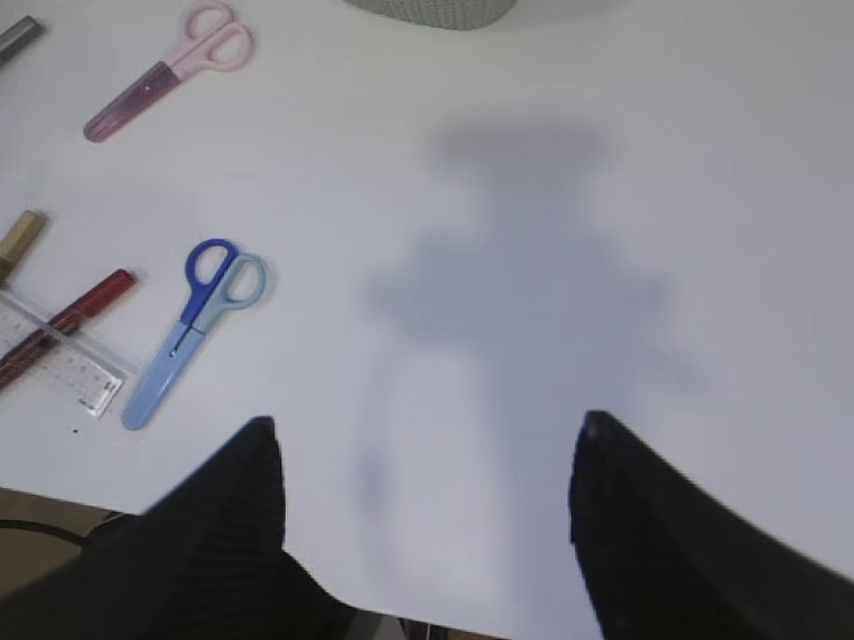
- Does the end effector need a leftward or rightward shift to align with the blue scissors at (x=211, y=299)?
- left
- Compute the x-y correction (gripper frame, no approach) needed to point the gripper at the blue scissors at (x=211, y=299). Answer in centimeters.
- left: 12.2 cm, down: 9.2 cm
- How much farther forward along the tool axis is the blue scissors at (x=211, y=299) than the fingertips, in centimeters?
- about 26.2 cm
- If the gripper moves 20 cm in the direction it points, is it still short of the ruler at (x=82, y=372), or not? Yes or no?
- yes
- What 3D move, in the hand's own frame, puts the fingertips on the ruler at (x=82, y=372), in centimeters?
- left: 19.9 cm, down: 13.1 cm, forward: 24.5 cm
